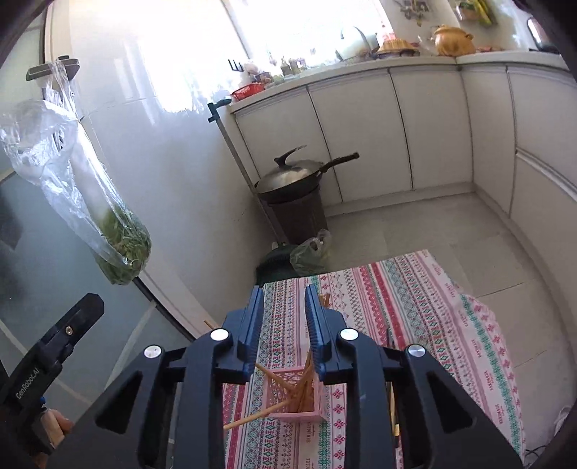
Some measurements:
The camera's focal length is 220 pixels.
Give an estimate of the distance between pixel <330, 154> and pixel <395, 314>. Answer in centimetres. Approx. 86.8cm.
Pixel <284, 416> or pixel <259, 393>: which one is farther away from the camera? Pixel <259, 393>.
How far does pixel <454, 359> sit from pixel <354, 341>, in centimetres? Approx. 36.7cm.
Pick the farther one: pixel <395, 314> or pixel <354, 341>. Pixel <395, 314>.
Now determine: pixel <454, 359> or pixel <437, 370>, which is farther from the camera? Pixel <454, 359>.
please estimate depth for pixel <330, 154>
Answer in centimetres. Approx. 103.6cm.
